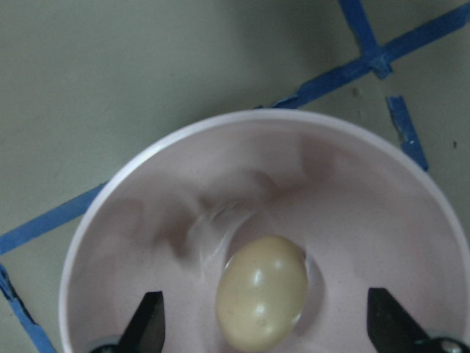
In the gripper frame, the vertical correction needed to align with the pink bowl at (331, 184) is 54 millimetres up.
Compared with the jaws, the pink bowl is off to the right.
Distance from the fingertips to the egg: 9 millimetres.
